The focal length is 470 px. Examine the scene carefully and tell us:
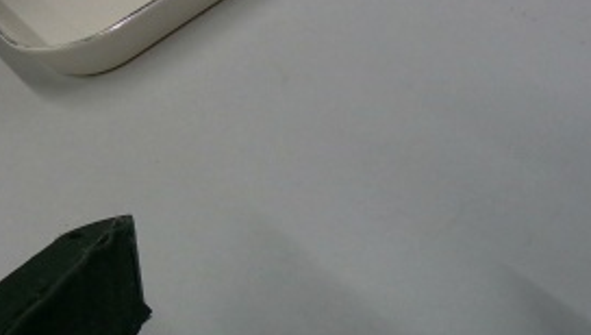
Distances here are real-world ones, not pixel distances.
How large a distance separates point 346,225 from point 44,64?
144 mm

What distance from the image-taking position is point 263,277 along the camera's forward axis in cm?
12.2

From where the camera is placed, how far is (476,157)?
0.134 meters

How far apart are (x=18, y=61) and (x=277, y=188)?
0.433 ft

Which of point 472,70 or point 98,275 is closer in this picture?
point 98,275

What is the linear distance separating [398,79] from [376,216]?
5.4 cm

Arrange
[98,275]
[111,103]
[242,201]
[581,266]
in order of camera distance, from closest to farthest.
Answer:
[98,275], [581,266], [242,201], [111,103]

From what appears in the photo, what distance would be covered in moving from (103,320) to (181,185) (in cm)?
7.2

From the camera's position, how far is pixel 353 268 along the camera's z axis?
0.120 m

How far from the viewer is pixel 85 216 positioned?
14.5 centimetres

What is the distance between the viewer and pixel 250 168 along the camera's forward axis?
0.145m

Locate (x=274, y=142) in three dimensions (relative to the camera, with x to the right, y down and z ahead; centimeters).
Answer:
(-0.6, -0.8, 15.0)

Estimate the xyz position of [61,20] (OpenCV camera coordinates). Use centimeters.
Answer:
(-9.9, -6.2, 21.0)

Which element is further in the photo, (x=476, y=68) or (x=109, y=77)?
(x=109, y=77)

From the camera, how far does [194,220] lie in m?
0.137

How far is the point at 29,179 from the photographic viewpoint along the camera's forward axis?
158mm

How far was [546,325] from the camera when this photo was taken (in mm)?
102

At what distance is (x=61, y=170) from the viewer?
0.159m

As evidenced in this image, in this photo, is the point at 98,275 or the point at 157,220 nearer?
the point at 98,275

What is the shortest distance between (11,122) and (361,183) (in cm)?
13.0

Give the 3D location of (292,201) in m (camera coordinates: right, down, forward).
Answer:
(-0.001, 0.010, 0.135)

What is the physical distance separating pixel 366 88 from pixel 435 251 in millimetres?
63

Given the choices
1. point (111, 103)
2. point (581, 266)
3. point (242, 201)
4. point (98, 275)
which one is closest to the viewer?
point (98, 275)
